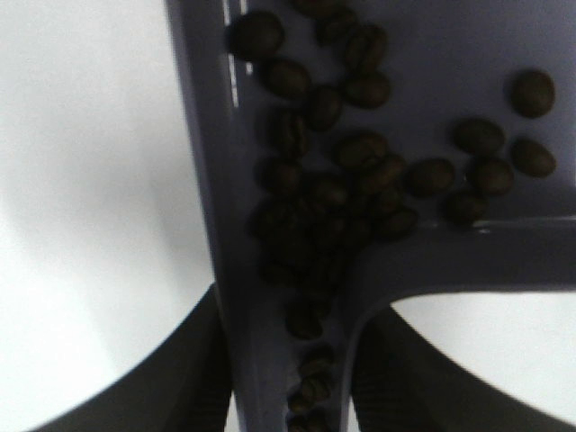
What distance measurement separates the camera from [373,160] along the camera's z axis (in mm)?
118

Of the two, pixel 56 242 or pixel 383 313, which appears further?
pixel 56 242

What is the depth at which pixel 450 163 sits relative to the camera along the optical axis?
0.121 metres

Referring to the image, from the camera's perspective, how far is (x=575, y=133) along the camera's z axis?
0.383ft

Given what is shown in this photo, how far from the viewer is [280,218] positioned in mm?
124

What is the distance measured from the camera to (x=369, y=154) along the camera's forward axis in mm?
117

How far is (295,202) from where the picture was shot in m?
0.123

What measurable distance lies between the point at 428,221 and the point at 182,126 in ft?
0.240

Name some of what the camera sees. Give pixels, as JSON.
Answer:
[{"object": "dustpan", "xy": [206, 180]}]

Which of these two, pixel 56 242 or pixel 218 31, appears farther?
pixel 56 242

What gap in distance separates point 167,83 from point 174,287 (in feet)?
0.212

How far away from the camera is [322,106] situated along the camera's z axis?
0.369ft

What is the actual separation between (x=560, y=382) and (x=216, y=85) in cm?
16.5

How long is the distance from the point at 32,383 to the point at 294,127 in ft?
0.431

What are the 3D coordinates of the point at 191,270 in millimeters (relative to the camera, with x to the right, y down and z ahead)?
(-30, 23, 140)

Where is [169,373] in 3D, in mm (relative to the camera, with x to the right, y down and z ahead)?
(-20, 30, 76)

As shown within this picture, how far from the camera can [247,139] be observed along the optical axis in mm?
118
